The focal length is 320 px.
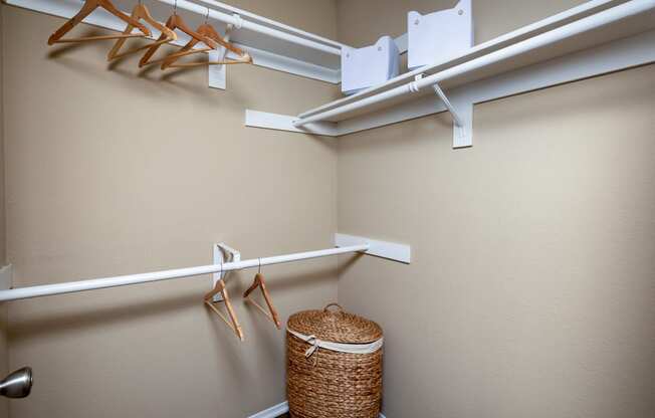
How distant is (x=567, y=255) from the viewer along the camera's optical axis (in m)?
0.97

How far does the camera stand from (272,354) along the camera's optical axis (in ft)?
5.45

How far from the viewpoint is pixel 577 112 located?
946mm

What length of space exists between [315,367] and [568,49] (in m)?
1.41

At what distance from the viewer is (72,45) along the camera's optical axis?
116 centimetres

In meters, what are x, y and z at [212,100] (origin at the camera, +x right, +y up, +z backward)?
(-0.53, 0.49, -1.45)

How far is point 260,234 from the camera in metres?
1.61

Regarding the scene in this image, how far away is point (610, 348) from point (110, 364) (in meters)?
1.70

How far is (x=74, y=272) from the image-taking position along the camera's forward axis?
3.88 feet

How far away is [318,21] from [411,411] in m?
2.04

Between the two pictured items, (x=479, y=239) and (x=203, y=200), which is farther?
(x=203, y=200)

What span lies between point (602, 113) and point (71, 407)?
203cm

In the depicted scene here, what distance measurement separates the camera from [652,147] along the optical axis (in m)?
0.82

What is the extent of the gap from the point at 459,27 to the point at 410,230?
0.80 meters

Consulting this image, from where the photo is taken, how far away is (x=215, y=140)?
1.46 meters

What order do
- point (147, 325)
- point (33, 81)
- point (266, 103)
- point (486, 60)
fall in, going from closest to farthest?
point (486, 60), point (33, 81), point (147, 325), point (266, 103)

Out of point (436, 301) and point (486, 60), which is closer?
point (486, 60)

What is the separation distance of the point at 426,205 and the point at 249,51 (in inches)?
43.0

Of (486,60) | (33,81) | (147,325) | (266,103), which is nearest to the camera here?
(486,60)

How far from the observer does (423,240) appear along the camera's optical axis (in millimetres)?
1382

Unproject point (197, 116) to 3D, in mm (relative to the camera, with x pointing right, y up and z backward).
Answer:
(-579, 414, -1407)

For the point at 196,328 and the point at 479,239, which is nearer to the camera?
the point at 479,239

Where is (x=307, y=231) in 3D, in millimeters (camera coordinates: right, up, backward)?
(-109, -126, -1764)
